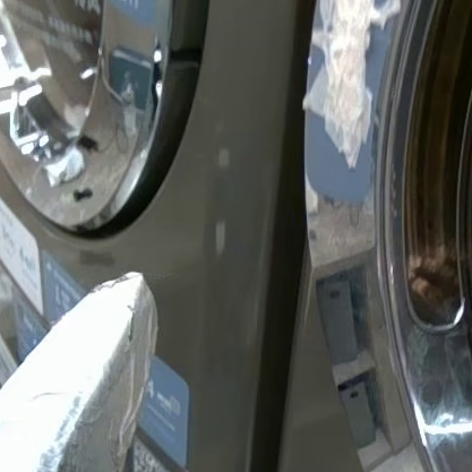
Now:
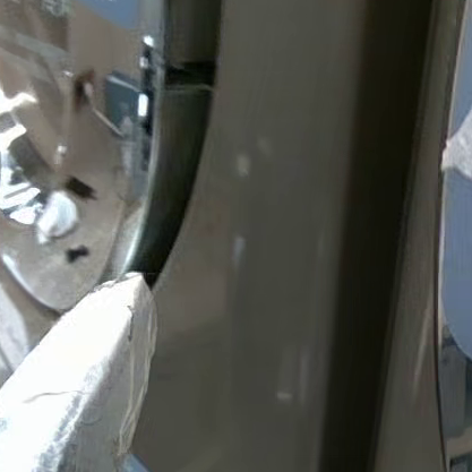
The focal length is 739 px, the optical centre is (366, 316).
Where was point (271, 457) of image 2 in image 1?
[232, 317]
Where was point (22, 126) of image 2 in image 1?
[39, 88]
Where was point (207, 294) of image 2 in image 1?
[191, 205]
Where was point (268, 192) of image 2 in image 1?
[234, 135]
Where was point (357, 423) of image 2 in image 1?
[289, 293]
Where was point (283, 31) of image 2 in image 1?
[246, 34]
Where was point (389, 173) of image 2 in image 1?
hidden
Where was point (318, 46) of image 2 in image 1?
[267, 45]
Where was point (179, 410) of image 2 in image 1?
[168, 290]
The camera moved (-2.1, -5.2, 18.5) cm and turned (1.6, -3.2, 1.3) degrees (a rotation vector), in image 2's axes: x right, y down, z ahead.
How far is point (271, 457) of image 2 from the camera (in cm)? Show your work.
In image 1: (232, 317)
Lens distortion: small
Without the rotation = (232, 317) rotated by (-1.6, 3.2, -1.3) degrees = (274, 340)
Shift in y = 340 - 457 = -117 px
Pixels from centre = 340 - 316 = 24 px
Depth = (focal length * move down - pixels from centre * move ahead) / shift = (739 * (-5.2) - 24 * 18.5) / (-117) = (-3842.8 - 444) / (-117) = -4286.8 / (-117) = 36.6 cm
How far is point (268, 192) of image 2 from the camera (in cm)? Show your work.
In image 1: (234, 135)
Lens distortion: small
Without the rotation = (234, 135) rotated by (-1.6, 3.2, -1.3) degrees = (273, 161)
Shift in y = 161 - 192 = -31 px
Pixels from centre = 161 - 316 = -155 px
Depth = (focal length * move down - pixels from centre * move ahead) / shift = (739 * (-5.2) - (-155) * 18.5) / (-31) = (-3842.8 - (-2867.5)) / (-31) = -975.3 / (-31) = 31.5 cm
